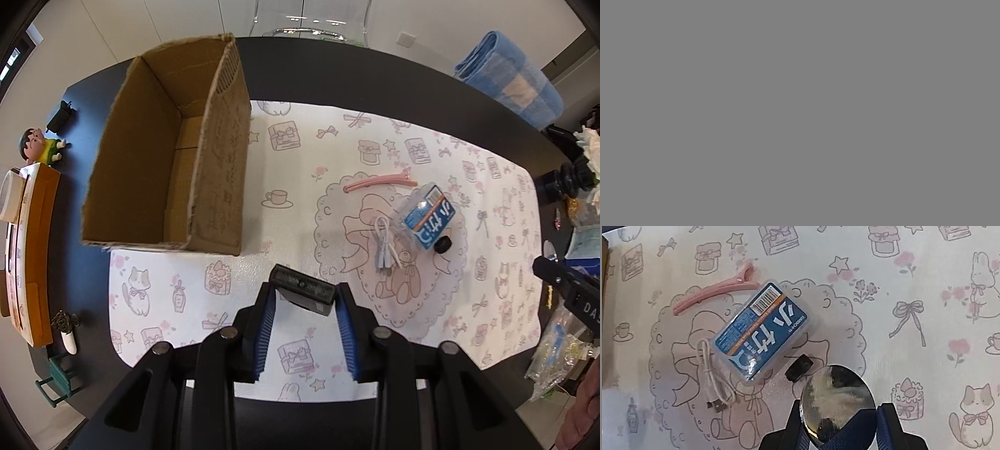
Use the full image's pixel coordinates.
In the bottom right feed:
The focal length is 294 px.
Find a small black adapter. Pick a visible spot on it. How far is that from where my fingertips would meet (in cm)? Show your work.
Where the fingertips would meet: pixel (842, 417), depth ≈ 12.9 cm
Small black adapter: pixel (798, 366), depth ≈ 24.3 cm
Forward = object depth − fingertip depth = 24.3 − 12.9 = 11.4 cm
Right of the fingertips ≈ -3.6 cm
Down from the fingertips ≈ -1.1 cm
Straight-line distance = √(forward² + right² + down²) = √(11.4² + (-3.6)² + (-1.1)²) = 12.0 cm
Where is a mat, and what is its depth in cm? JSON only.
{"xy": [935, 301], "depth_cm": 27.0}
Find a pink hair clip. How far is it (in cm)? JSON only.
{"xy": [712, 294], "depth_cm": 26.6}
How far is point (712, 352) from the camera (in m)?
0.264
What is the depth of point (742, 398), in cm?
25.8
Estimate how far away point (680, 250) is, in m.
0.280
